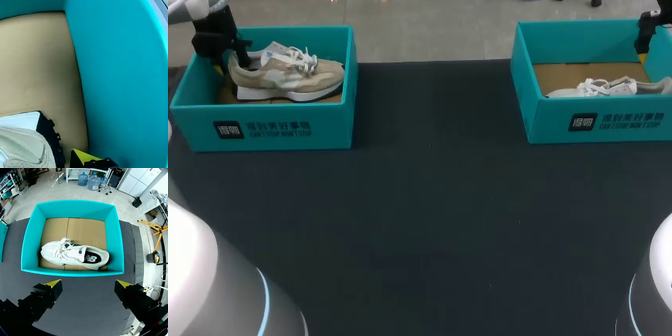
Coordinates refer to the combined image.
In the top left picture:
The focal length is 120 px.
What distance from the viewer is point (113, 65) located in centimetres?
10.1

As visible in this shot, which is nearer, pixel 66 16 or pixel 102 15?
pixel 102 15

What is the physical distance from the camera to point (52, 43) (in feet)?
0.56

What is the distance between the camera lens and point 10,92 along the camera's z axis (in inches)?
5.50

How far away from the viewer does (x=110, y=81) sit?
107 mm

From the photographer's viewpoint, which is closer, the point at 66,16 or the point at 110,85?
the point at 110,85

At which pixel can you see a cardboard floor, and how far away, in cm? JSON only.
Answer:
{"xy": [5, 66], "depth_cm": 14.2}

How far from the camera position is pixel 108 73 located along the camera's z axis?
0.11 meters

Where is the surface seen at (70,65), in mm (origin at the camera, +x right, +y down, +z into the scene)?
(-19, -27, 174)

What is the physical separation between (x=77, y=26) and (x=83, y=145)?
0.545ft

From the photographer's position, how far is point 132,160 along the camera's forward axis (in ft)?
0.25

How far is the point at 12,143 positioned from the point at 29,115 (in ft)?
0.23

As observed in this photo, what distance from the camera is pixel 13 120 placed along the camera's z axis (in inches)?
4.68

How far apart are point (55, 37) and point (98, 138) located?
0.15m

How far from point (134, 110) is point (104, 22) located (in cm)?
7.3

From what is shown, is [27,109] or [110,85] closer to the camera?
[110,85]

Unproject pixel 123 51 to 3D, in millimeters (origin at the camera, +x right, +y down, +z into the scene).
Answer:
(30, -24, 86)

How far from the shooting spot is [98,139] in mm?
137
